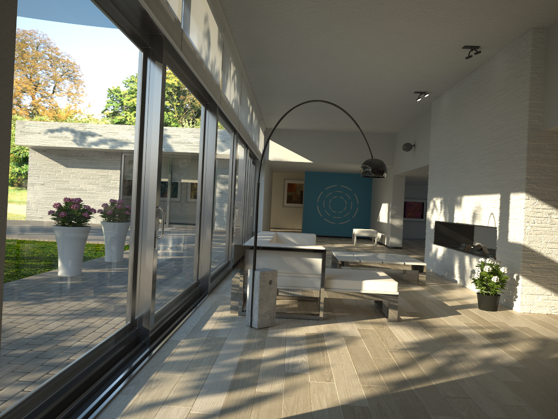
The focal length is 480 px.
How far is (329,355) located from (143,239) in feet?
5.07

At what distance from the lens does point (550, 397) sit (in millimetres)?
2775

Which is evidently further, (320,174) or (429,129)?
(320,174)

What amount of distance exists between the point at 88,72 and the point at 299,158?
415 inches

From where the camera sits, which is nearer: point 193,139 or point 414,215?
point 193,139

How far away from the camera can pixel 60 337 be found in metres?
2.37

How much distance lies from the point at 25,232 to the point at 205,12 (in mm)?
2953

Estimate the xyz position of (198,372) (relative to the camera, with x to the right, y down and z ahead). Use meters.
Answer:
(-0.49, 1.02, 2.90)

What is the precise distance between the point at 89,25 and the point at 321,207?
14.1m

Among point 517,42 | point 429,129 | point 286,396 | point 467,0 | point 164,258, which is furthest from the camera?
point 429,129

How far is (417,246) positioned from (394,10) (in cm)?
1005

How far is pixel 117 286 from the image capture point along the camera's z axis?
3.12 m

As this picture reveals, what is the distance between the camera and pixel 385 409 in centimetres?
250

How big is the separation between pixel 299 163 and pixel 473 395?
11.1 metres

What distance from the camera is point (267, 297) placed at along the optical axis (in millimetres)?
4025

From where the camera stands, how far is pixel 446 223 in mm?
8386

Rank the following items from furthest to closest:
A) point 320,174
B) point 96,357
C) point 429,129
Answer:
point 320,174 → point 429,129 → point 96,357

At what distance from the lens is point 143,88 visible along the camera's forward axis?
11.2ft

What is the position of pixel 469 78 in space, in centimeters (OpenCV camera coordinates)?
(276, -181, 701)

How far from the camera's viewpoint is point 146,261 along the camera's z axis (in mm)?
3442

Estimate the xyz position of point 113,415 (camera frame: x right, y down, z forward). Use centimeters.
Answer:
(-78, 100, 228)

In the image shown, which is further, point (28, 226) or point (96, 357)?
point (96, 357)

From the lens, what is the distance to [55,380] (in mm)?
2321
